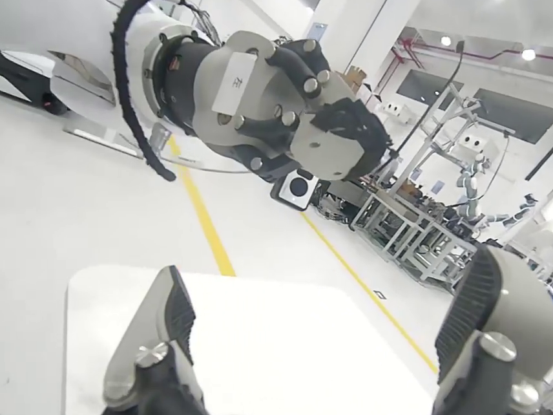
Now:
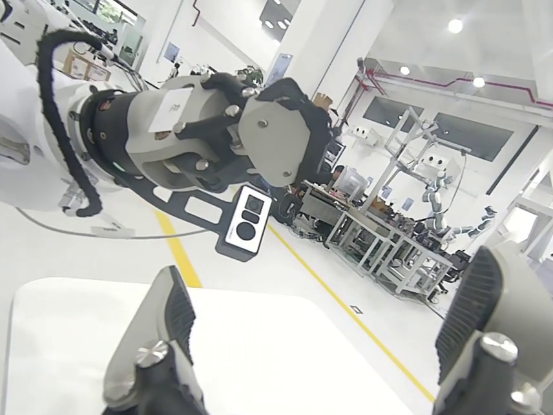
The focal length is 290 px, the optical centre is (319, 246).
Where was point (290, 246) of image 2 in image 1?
[315, 227]
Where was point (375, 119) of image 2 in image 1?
[408, 95]
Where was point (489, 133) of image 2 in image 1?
[535, 112]
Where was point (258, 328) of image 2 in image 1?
[296, 322]
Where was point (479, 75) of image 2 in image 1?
[529, 46]
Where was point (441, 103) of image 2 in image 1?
[484, 77]
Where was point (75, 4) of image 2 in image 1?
out of view
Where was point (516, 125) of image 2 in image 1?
out of view
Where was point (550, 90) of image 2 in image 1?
out of view
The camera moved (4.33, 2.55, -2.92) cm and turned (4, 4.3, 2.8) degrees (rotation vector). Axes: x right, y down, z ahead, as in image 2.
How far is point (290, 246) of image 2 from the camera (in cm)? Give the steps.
Match in image 1: (315, 227)
Lens distortion: small
With the camera's turn undone = (315, 227) rotated by (-4, -4.3, -2.8) degrees = (293, 248)
Parallax in x = 293 - 290 = 3 px, too small to triangulate
Estimated depth ≈ 356.7 cm
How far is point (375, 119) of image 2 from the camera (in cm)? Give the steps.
Match in image 1: (408, 95)
Lens distortion: small
With the camera's turn undone = (408, 95) rotated by (-4, -4.3, -2.8) degrees = (376, 119)
Parallax in x = 376 - 375 = 1 px, too small to triangulate
Estimated depth ≈ 704.9 cm
